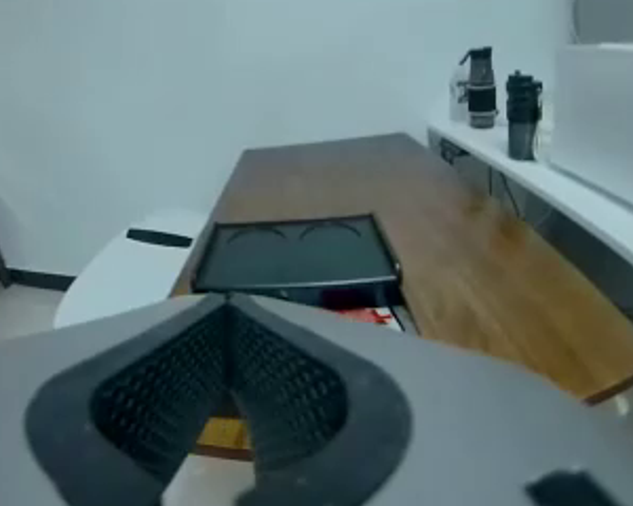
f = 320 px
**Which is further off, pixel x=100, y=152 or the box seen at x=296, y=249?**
pixel x=100, y=152

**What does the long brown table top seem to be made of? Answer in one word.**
Wood

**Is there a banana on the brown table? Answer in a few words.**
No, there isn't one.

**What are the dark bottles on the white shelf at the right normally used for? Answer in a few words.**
Holding drinks

